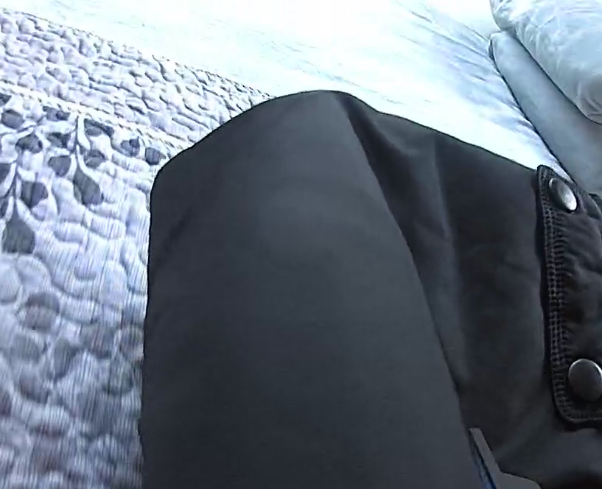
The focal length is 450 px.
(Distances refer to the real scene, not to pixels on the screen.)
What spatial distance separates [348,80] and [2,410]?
0.54 m

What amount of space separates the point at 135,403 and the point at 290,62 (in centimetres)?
45.3

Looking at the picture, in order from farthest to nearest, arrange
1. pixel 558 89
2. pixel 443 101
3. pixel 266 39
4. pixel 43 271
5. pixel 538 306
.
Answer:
1. pixel 558 89
2. pixel 443 101
3. pixel 266 39
4. pixel 43 271
5. pixel 538 306

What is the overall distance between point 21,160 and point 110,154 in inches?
2.81

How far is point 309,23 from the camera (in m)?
0.64

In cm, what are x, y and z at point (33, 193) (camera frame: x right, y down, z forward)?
(-18.2, -4.2, 26.5)

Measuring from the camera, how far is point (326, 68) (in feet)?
1.88

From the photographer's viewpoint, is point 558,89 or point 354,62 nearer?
point 354,62

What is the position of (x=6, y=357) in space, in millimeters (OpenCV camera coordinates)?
(-156, 50, 193)

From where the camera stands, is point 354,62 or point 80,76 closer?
point 80,76

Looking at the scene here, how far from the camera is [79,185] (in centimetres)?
28.8

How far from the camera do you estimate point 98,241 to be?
26.9 cm

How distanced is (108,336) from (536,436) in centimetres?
21.6

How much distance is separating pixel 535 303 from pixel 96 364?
0.696ft

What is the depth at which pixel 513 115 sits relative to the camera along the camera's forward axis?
85.8 cm

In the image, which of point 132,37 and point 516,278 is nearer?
point 516,278

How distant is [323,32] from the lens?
64.9cm

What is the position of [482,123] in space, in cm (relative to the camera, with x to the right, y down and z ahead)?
(30.8, -22.3, 72.6)

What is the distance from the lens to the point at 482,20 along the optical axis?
47.54 inches

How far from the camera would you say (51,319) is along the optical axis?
0.22m

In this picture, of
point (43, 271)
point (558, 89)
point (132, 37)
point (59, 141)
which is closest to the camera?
point (43, 271)

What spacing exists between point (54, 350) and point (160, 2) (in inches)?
17.98

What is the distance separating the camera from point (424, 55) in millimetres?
803
